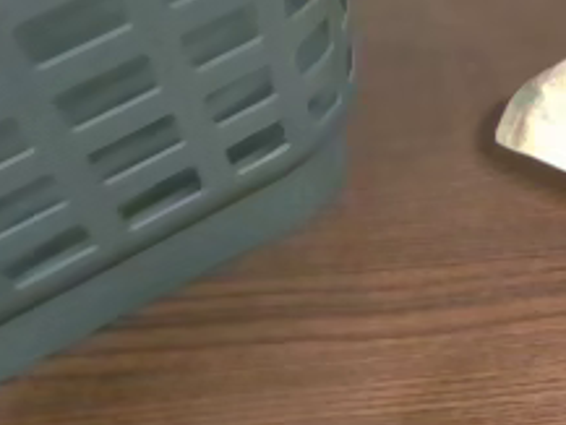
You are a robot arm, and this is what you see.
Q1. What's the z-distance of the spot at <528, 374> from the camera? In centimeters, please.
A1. 25.6cm

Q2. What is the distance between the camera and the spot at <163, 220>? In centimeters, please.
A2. 28.9cm

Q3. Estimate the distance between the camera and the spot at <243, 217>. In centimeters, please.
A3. 30.8cm

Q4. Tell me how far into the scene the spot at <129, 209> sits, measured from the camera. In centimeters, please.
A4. 28.3cm

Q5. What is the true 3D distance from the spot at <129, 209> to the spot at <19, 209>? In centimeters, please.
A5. 3.3cm

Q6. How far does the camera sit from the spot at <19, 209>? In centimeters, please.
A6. 26.5cm

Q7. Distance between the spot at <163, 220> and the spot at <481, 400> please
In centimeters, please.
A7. 11.7cm

